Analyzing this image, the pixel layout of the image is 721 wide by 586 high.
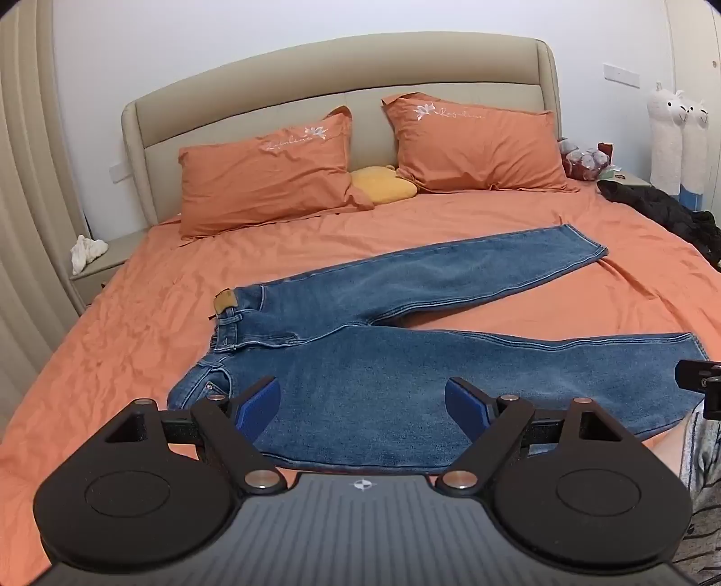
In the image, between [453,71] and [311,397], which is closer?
[311,397]

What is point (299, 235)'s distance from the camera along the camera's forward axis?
36.07 inches

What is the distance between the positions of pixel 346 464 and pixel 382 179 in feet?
3.077

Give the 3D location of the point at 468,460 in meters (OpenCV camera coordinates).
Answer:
(0.023, 0.035, 0.065)

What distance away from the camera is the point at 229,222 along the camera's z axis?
40.11 inches

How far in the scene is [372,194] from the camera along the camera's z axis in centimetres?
103.5

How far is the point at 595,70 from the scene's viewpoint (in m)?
1.097

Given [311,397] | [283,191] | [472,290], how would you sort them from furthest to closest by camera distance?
[283,191] → [472,290] → [311,397]

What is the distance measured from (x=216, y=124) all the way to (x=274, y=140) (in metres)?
0.338

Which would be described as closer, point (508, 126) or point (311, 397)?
point (311, 397)

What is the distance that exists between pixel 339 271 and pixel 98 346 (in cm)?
59.5

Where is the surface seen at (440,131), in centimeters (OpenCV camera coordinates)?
(26.4, -58.3, 102.3)

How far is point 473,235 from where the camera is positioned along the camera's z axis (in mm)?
780

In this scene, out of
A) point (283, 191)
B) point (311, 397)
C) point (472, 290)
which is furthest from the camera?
point (283, 191)

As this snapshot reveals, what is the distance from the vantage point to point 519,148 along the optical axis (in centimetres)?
100.4

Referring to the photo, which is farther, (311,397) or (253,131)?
(253,131)

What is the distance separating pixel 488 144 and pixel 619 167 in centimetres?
104.5

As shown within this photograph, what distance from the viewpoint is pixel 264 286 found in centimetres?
66.9

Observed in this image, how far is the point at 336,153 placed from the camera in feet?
3.359

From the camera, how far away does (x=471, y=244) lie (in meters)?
0.739

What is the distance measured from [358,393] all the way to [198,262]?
68.8cm

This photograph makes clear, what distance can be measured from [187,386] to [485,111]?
49.46 inches

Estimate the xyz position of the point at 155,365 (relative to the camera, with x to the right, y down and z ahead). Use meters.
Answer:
(-0.385, 0.120, 0.526)
